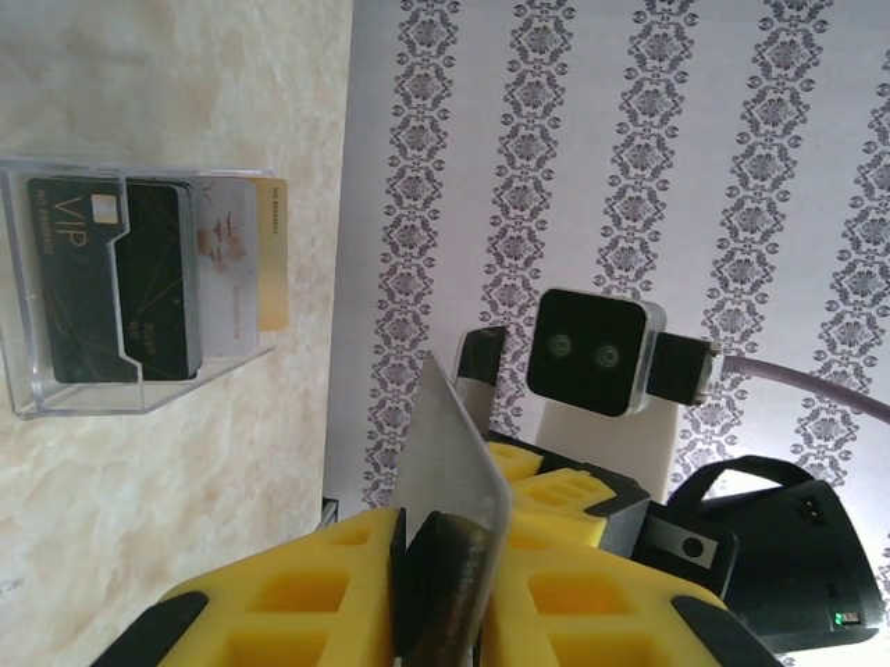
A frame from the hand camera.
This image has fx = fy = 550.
> Which direction, right or left, would you tug the tan card seen at (270, 188) to get it farther from the middle of the image? Format: JSON
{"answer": "left"}
> From the camera's view, a person staring at the dark VIP card seen at (75, 211) hears 'look at the tan card seen at (270, 188)'. Which way do they turn, right or left? Format: JSON
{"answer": "right"}
> If the camera turned toward the dark VIP card seen at (75, 211) and badly overshot, from which edge of the view would the dark VIP card seen at (75, 211) leave, right or left? Format: JSON
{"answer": "right"}
